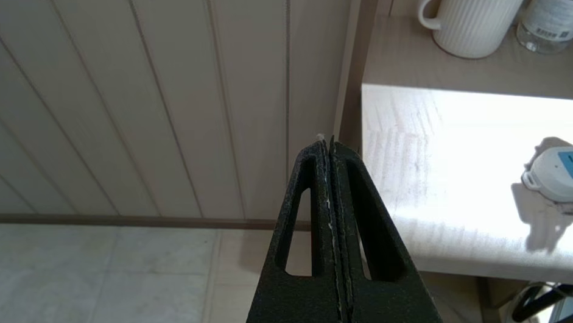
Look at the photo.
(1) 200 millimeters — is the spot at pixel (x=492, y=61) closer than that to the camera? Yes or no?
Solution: no
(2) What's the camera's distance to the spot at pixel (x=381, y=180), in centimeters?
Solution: 40.0 centimeters
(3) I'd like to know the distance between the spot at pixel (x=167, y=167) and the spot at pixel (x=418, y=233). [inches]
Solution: 26.1 inches
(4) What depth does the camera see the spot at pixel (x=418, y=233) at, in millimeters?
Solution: 387 millimeters
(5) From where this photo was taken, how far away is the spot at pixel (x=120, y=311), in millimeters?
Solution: 1051 millimeters
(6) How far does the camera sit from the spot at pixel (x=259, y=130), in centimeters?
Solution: 79.2 centimeters
